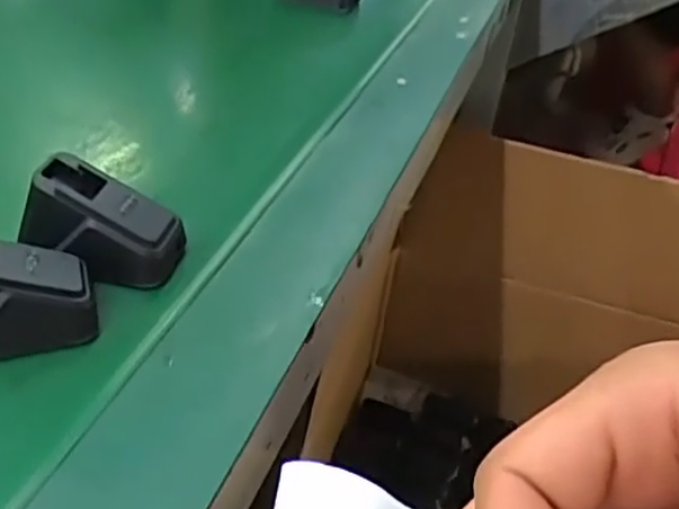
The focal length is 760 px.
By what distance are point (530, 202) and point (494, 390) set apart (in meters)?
0.30

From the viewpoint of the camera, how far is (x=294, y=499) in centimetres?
24.6

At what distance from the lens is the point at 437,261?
85.4 centimetres

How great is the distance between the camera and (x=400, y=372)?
1017 millimetres

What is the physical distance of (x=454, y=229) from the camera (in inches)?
32.34

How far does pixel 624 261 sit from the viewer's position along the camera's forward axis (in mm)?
852

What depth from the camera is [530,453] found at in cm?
15.4

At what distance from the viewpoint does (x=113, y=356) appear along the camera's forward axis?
305mm

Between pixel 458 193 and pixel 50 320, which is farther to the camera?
pixel 458 193

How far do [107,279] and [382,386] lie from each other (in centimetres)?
75.6

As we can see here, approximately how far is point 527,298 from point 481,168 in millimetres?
215

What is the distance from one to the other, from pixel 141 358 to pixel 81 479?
0.06 m

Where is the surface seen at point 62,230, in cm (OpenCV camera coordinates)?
(-12.0, -1.1, 32.8)

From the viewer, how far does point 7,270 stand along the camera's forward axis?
29.1 centimetres

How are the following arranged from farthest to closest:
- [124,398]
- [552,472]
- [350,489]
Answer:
[124,398] → [350,489] → [552,472]

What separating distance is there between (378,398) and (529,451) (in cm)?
92.1

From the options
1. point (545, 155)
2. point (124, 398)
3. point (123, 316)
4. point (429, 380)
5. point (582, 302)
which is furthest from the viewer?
point (429, 380)

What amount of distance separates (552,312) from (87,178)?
70.0 cm

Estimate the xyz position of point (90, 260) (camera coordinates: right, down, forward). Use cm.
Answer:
(-10.9, 0.3, 33.2)

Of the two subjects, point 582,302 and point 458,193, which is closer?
point 458,193

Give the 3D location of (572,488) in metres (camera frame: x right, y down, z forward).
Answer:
(0.047, 0.047, 0.152)

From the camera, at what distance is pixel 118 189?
0.34 m

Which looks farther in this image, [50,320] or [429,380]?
[429,380]
